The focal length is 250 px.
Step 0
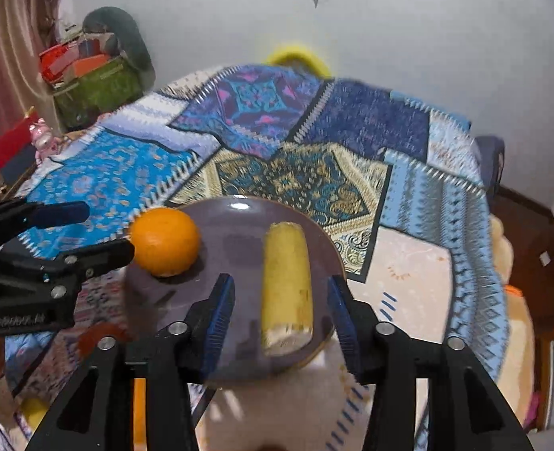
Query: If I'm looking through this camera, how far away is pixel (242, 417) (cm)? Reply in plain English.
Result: Its depth is about 13.9 centimeters.
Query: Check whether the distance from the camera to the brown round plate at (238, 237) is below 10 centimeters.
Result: no
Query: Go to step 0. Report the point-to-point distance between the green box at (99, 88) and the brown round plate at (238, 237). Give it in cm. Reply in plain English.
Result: Close to 138.3 centimeters.
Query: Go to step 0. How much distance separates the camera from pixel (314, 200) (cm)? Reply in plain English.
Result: Pixel (314, 200) sits about 28.2 centimeters away.
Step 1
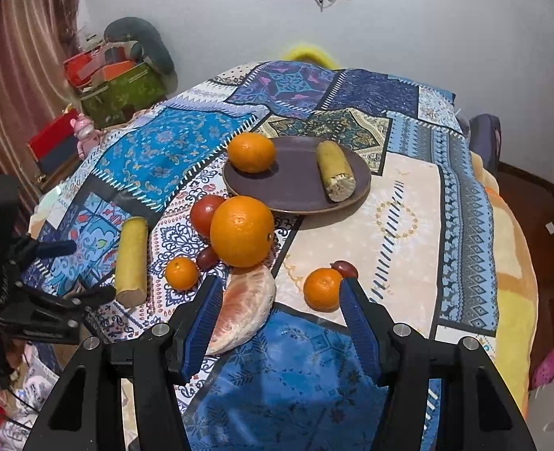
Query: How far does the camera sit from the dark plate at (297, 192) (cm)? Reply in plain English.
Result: Approximately 30.2 centimeters.
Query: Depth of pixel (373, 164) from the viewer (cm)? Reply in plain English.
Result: About 34.3 centimeters from the camera.
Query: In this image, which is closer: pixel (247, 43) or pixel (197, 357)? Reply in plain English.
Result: The nearer one is pixel (197, 357).
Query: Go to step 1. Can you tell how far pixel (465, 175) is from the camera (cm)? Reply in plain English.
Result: 32.3 centimeters from the camera.
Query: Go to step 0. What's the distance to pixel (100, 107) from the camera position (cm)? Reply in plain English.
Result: The depth is 99.8 centimeters.
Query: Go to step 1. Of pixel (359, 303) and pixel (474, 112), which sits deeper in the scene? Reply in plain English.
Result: Pixel (474, 112) is further away.
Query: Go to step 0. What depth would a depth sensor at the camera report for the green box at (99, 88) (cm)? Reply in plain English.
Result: 93.2 centimeters or so.
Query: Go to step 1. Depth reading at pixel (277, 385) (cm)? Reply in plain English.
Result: Roughly 16.8 centimeters from the viewpoint.
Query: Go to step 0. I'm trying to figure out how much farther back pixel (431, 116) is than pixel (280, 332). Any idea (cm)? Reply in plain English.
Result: Depth difference is 20.3 centimeters.
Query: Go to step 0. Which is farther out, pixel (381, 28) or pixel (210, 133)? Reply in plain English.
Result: Pixel (381, 28), I'd say.
